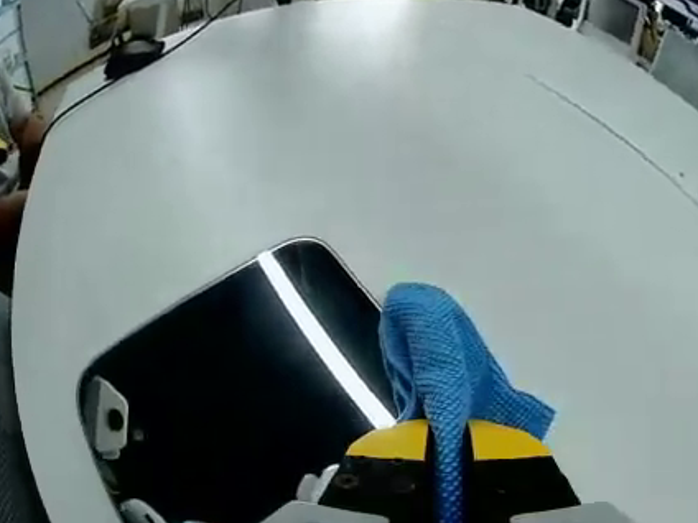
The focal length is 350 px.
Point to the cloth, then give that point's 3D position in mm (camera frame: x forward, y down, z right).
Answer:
(443, 361), at (103, 32, 29)

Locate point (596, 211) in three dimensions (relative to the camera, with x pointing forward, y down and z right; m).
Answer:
(0.201, -0.038, 0.174)

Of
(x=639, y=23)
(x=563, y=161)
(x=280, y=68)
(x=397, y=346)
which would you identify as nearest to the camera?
(x=397, y=346)

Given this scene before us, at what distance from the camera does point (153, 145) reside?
0.241 meters

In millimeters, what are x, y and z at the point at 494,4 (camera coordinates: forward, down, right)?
(721, -740, 359)

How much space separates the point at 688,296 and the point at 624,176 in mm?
131

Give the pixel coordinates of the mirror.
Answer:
[213, 377]

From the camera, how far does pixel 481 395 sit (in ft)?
0.346

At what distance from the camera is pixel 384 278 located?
166mm

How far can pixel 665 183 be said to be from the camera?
0.237m

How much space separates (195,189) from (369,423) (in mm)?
172

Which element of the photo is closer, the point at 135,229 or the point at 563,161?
the point at 135,229

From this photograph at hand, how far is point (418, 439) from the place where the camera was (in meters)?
0.087

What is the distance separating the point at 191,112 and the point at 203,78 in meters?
0.083

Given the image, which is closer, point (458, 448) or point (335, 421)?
point (458, 448)

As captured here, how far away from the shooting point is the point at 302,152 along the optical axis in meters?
0.227

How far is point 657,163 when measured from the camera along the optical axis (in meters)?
0.258

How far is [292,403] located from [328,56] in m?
0.352

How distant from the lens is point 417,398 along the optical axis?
0.338ft
